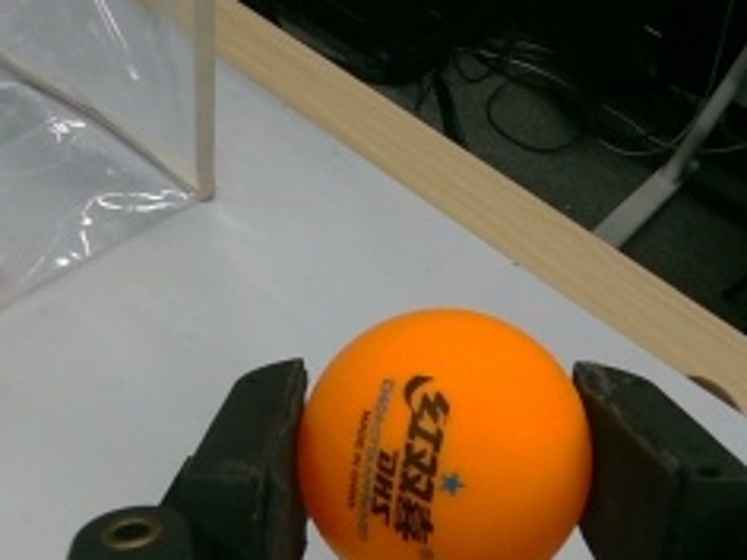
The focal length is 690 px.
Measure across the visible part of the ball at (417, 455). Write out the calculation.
Physical size ~ 3.3 cm
Edge pixels: (299, 455), (590, 455)
Size in the image = 590 - 299 = 291 px
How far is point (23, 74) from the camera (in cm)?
43.6
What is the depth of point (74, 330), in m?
0.34
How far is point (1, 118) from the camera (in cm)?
41.1
